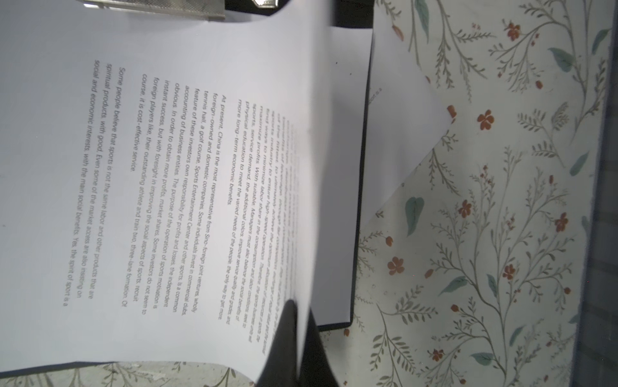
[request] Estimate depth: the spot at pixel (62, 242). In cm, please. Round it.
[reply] 13 centimeters
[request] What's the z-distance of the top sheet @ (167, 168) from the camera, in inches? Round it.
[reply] 5 inches
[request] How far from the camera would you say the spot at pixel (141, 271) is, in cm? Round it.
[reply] 14 centimeters
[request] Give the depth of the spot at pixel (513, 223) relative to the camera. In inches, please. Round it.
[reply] 8 inches
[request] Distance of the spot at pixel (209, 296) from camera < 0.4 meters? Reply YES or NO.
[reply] YES
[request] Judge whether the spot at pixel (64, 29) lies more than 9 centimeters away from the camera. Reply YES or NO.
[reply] YES
